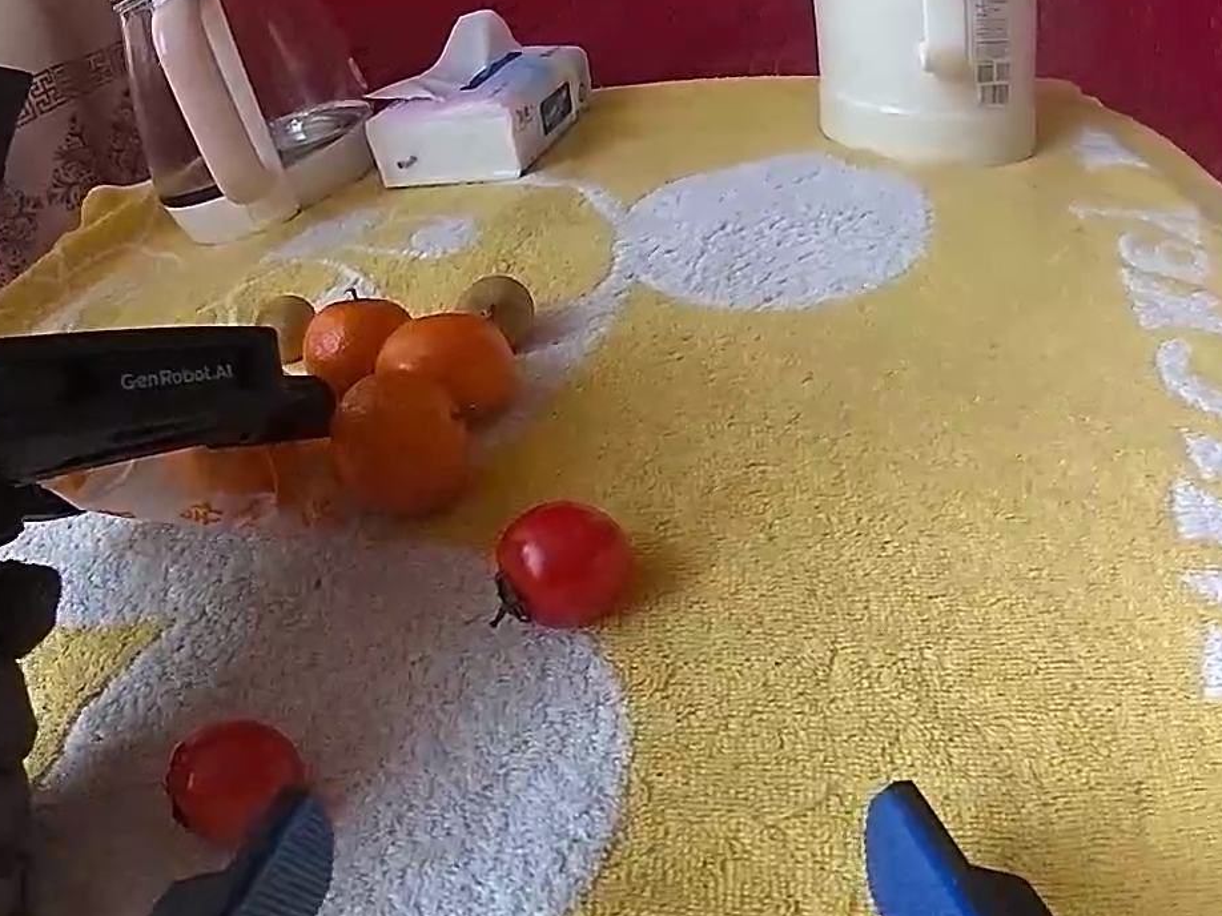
is the small red tomato seen at <559, 558> thinner than 6.1cm across
=> yes
Which is nearer to us in this shot, the small red tomato seen at <559, 558> or the orange seen at <455, 348>?
=> the small red tomato
